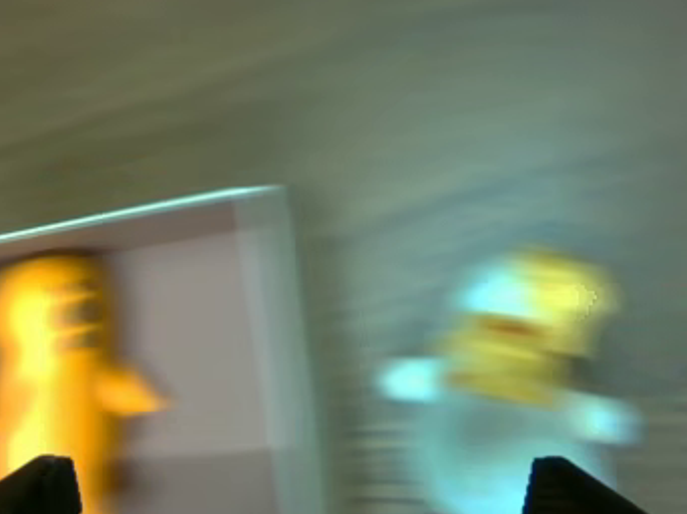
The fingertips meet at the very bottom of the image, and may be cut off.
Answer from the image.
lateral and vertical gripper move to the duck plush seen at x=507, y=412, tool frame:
right by 0.097 metres, down by 0.114 metres
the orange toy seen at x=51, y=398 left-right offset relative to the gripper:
left by 0.122 metres
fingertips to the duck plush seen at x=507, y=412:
0.224 metres
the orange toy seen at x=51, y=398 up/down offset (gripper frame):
down by 0.132 metres
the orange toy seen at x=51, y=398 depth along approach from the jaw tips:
0.198 metres
